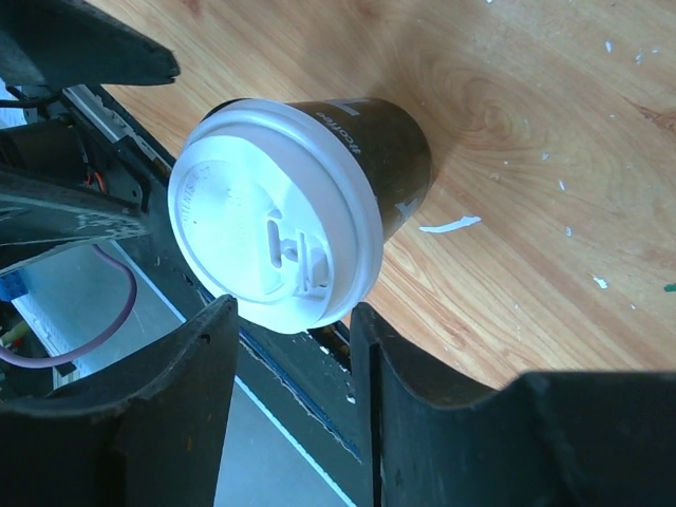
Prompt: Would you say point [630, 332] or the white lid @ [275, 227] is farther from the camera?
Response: Point [630, 332]

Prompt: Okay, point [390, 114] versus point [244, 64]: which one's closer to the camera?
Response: Point [390, 114]

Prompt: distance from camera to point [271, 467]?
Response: Roughly 45.5cm

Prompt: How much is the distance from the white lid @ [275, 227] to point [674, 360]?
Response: Roughly 18.1cm

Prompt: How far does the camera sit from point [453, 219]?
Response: Roughly 23.5cm

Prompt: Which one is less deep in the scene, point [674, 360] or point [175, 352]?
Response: Point [175, 352]

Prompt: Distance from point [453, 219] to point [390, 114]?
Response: Roughly 6.4cm

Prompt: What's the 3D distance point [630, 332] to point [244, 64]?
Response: Roughly 24.8cm

